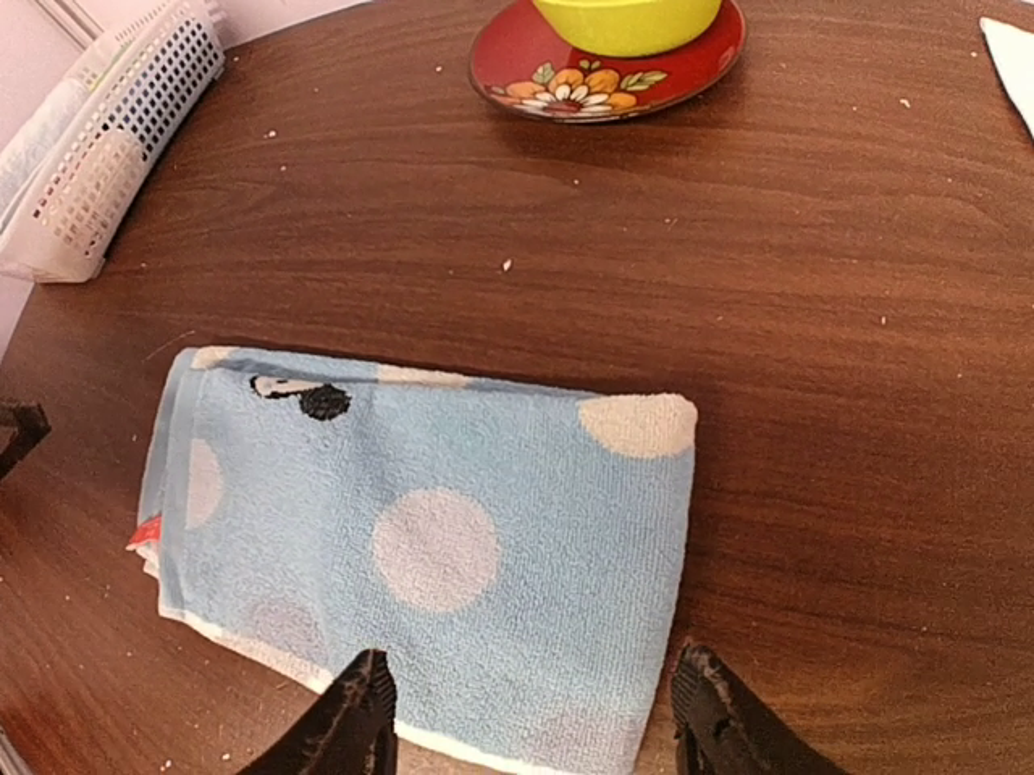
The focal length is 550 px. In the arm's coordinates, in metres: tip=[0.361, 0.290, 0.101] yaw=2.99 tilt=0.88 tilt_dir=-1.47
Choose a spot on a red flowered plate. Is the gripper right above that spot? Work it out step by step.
Red flowered plate: at (525, 71)
Going straight down, the gripper lands at: (599, 652)
Offset right in the image ≈ -0.017 m
Offset up in the image ≈ 0.286 m
Image right, in the arm's axes = (cos(yaw), sin(yaw)) = (cos(2.99), sin(2.99)) = (-0.989, 0.151)
Image up, in the arm's axes = (-sin(yaw), cos(yaw)) = (-0.151, -0.989)
Move = offset right × image right + offset up × image up = -0.017 × (-0.989, 0.151) + 0.286 × (-0.151, -0.989) = (-0.026, -0.285) m
Target = tip + move = (0.361, 0.290) + (-0.026, -0.285) = (0.335, 0.005) m
Length of the move = √((-0.026)² + (-0.285)²) = 0.286 m
Lined up (within 0.02 m)? 0.286 ≥ 0.02, so no
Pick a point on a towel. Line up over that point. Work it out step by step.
Towel: at (482, 532)
Going straight down, the gripper lands at: (599, 652)
Offset right in the image ≈ -0.039 m
Offset up in the image ≈ 0.042 m
Image right, in the arm's axes = (cos(yaw), sin(yaw)) = (cos(2.99), sin(2.99)) = (-0.989, 0.151)
Image up, in the arm's axes = (-sin(yaw), cos(yaw)) = (-0.151, -0.989)
Move = offset right × image right + offset up × image up = -0.039 × (-0.989, 0.151) + 0.042 × (-0.151, -0.989) = (0.032, -0.047) m
Target = tip + move = (0.361, 0.290) + (0.032, -0.047) = (0.393, 0.243) m
Length of the move = √(0.032² + (-0.047)²) = 0.057 m
Lined up before moving (within 0.02 m)? 0.057 ≥ 0.02, so no
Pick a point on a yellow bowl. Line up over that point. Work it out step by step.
Yellow bowl: at (608, 28)
Going straight down, the gripper lands at: (599, 652)
Offset right in the image ≈ 0.033 m
Offset up in the image ≈ 0.257 m
Image right, in the arm's axes = (cos(yaw), sin(yaw)) = (cos(2.99), sin(2.99)) = (-0.989, 0.151)
Image up, in the arm's axes = (-sin(yaw), cos(yaw)) = (-0.151, -0.989)
Move = offset right × image right + offset up × image up = 0.033 × (-0.989, 0.151) + 0.257 × (-0.151, -0.989) = (-0.071, -0.249) m
Target = tip + move = (0.361, 0.290) + (-0.071, -0.249) = (0.290, 0.041) m
Length of the move = √((-0.071)² + (-0.249)²) = 0.259 m
Lined up before moving (within 0.02 m)? 0.259 ≥ 0.02, so no
